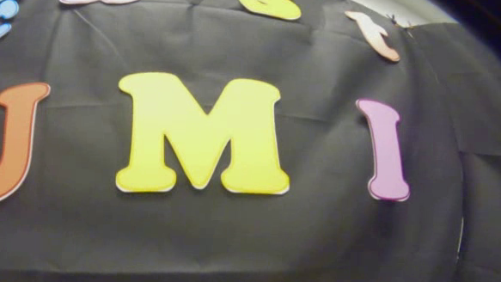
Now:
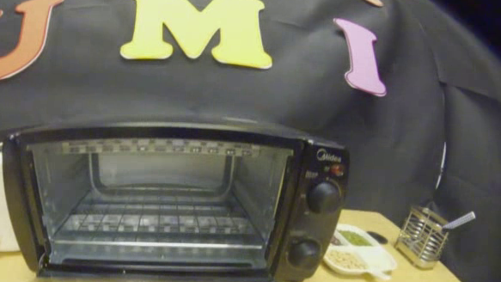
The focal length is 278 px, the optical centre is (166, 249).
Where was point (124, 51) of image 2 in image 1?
[120, 181]
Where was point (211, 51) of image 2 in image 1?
[221, 176]
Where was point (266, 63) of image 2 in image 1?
[283, 186]
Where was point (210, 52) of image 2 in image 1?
[219, 178]
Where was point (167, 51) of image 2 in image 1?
[169, 180]
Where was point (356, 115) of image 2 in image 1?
[375, 230]
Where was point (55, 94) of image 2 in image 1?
[45, 233]
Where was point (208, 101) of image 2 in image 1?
[217, 246]
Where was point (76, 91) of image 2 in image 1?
[69, 232]
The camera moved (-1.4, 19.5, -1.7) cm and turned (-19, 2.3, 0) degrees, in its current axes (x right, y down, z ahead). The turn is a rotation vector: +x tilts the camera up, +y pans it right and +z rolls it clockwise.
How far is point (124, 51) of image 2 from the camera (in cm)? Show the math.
Match in image 1: (120, 181)
Lens distortion: too large to triangulate
Depth by eye ≈ 45.2 cm
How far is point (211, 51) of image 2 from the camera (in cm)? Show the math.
Match in image 1: (221, 176)
Lens distortion: too large to triangulate
Depth by eye ≈ 46.4 cm
